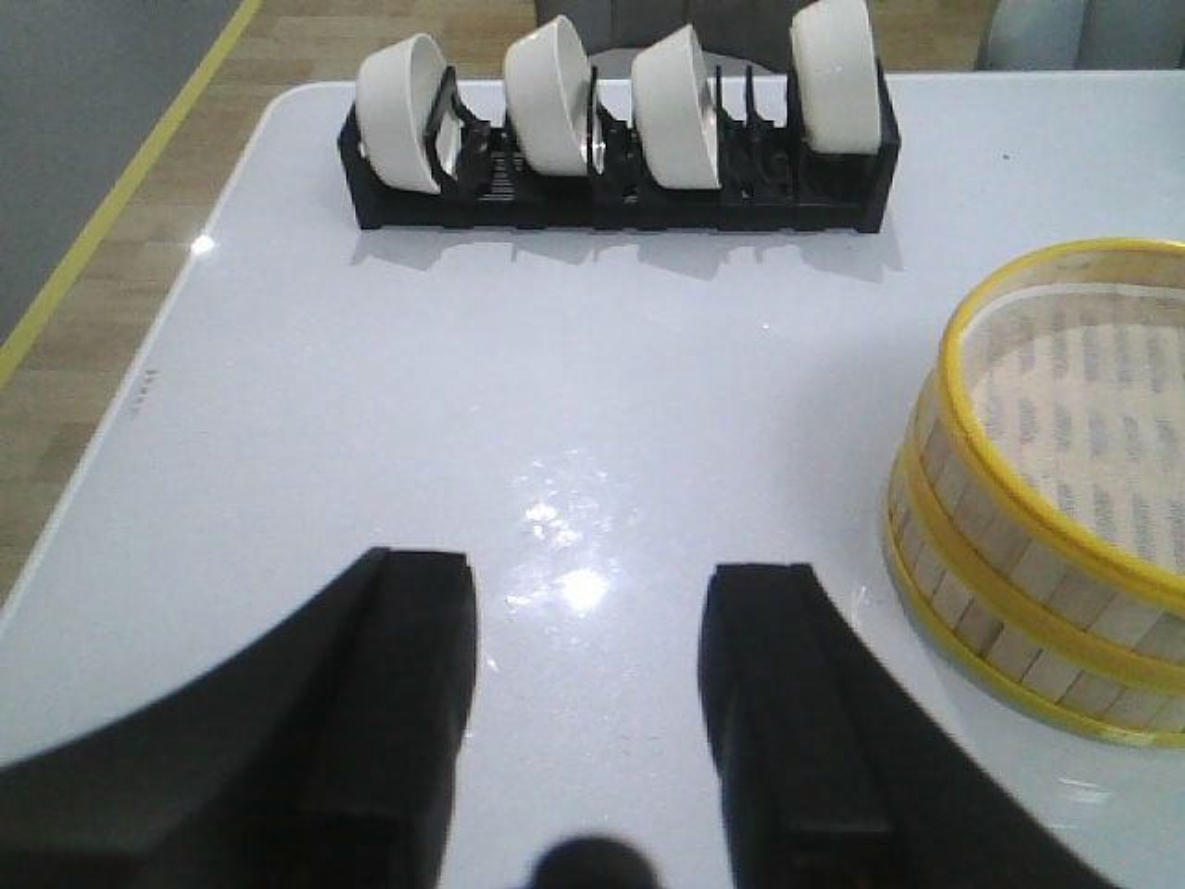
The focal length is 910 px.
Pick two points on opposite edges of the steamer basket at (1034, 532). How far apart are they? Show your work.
Real size: about 22.2 cm
Opposite edges: (1035, 254), (1035, 713)
Size in pixels = 713 - 254 = 459 px
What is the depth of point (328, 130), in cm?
81.0
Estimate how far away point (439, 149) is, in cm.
70.0
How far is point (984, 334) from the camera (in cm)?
45.4
